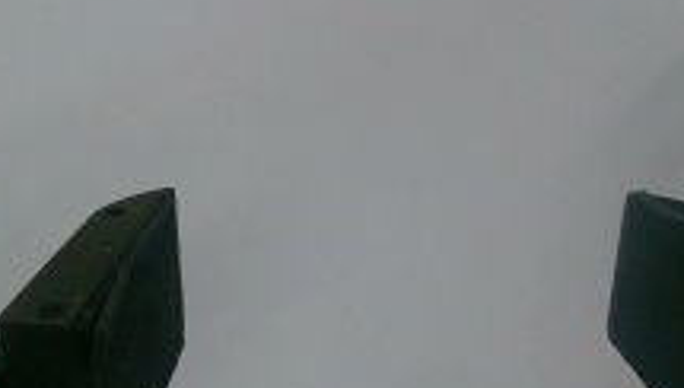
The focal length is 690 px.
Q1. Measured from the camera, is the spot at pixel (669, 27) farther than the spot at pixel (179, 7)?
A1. Yes.

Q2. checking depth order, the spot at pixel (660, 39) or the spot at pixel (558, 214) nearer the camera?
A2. spot at pixel (558, 214)

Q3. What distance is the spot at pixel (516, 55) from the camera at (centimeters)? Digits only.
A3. 35.3

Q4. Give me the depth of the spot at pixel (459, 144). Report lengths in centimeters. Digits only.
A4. 31.1

